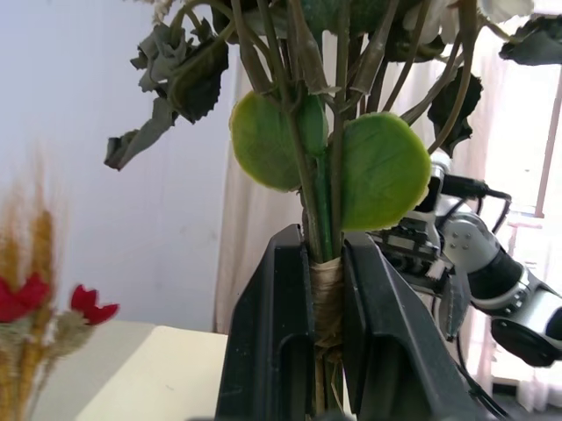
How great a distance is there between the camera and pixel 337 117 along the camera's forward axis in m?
0.075

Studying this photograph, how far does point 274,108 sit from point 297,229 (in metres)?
0.030

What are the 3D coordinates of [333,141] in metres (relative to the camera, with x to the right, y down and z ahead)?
(0.011, -0.016, 0.076)

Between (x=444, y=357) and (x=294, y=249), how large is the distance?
0.118 ft

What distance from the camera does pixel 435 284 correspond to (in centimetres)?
26.2

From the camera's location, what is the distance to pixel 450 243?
324mm

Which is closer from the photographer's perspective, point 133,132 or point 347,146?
point 347,146

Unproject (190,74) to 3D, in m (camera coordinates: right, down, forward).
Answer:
(-0.025, -0.038, 0.095)

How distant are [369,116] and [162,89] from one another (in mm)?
62

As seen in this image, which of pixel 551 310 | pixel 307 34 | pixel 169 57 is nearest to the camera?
pixel 307 34

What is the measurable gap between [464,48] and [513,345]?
1.160 feet

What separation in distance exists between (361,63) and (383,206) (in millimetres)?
31

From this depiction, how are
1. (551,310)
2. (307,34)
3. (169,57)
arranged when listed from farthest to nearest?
(551,310), (169,57), (307,34)

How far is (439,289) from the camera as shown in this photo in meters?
0.256

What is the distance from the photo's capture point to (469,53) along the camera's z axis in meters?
0.088

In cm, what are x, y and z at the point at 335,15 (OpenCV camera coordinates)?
(1.1, -4.1, 7.0)

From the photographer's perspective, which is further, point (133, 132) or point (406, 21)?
point (133, 132)

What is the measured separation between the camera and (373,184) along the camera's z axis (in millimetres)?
74

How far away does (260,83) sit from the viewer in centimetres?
7.9

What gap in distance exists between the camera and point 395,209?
7.5 centimetres

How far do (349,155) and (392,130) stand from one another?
0.011m

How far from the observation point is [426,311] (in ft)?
0.220

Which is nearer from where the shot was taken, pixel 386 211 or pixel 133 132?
pixel 386 211
